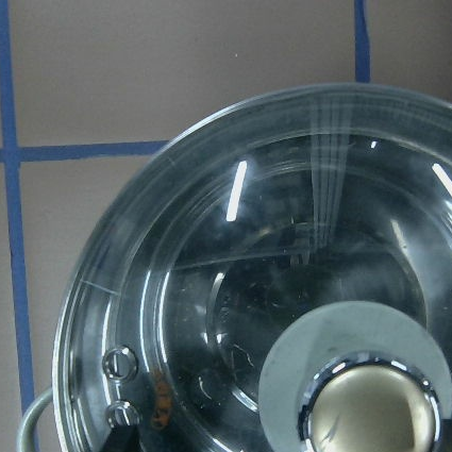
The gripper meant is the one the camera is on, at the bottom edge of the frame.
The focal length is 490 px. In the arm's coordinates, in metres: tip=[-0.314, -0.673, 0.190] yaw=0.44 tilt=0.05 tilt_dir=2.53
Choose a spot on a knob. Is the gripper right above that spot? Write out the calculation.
Knob: at (369, 425)
Spot straight below the gripper: (286, 432)
Offset right in the picture ≈ 0.023 m
Offset up in the picture ≈ 0.009 m
Picture right, in the arm's axes = (cos(yaw), sin(yaw)) = (cos(0.44), sin(0.44)) = (0.905, 0.426)
Picture up, in the arm's axes = (-sin(yaw), cos(yaw)) = (-0.426, 0.905)
Move = offset right * picture right + offset up * picture up = 0.023 * (0.905, 0.426) + 0.009 * (-0.426, 0.905) = (0.017, 0.018) m
Goal = tip + move = (-0.314, -0.673) + (0.017, 0.018) = (-0.297, -0.655) m
Distance to move = sqrt(0.017^2 + 0.018^2) = 0.025 m
Lined up (within 0.02 m)? 0.025 >= 0.02, so no
